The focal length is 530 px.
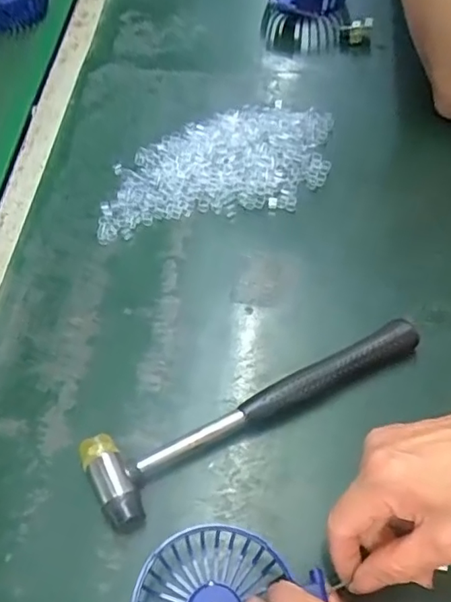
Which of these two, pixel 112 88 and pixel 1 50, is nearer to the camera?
pixel 112 88

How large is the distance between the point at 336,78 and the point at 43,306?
35.5 centimetres

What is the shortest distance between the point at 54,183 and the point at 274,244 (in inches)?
8.07

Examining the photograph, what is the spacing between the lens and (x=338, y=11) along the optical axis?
23.63 inches

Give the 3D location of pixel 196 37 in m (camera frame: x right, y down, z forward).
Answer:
(-0.031, -0.264, 0.600)

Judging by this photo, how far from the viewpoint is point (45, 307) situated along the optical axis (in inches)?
16.11

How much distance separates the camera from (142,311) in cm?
40.8

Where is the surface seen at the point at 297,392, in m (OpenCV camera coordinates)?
(0.047, 0.061, 0.346)

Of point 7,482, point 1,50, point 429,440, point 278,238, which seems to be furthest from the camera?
point 1,50

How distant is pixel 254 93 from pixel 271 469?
0.37 metres

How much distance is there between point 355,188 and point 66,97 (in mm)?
287

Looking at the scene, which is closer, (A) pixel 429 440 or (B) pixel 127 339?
(A) pixel 429 440

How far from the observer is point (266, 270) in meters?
0.43

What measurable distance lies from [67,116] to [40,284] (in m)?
0.19

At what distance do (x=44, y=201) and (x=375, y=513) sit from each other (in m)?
0.37

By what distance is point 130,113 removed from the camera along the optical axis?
0.54 m

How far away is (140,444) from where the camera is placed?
0.34 metres

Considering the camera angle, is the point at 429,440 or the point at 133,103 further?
the point at 133,103

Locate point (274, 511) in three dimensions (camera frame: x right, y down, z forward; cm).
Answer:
(3.1, 13.2, 32.0)

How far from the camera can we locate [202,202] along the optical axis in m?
0.46

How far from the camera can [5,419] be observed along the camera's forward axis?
355mm

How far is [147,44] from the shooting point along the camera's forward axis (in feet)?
1.96

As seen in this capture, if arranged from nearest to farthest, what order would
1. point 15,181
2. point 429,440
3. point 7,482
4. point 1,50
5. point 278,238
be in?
point 429,440, point 7,482, point 278,238, point 15,181, point 1,50
